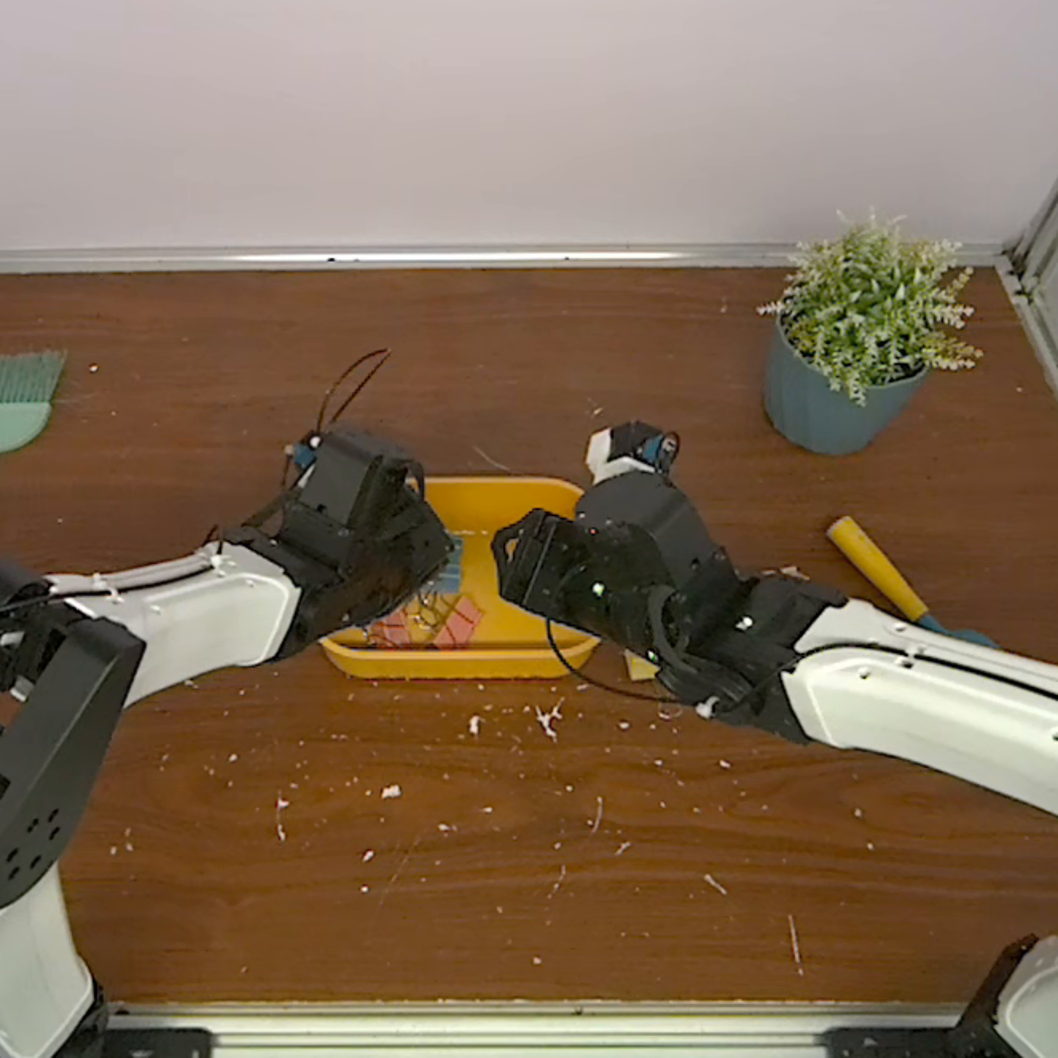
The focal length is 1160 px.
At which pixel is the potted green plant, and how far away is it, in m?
(864, 314), 0.957 m
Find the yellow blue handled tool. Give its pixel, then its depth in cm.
(846, 534), 99.7 cm
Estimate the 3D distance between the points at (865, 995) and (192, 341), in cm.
80.6
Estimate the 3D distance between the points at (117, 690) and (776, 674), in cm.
33.2
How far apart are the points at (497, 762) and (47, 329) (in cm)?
64.4
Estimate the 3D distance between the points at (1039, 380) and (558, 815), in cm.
66.7
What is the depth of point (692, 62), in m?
1.11
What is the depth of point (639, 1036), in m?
0.78
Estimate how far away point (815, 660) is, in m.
0.59
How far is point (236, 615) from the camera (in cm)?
63.7
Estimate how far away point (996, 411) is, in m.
1.13
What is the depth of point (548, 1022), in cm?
78.2
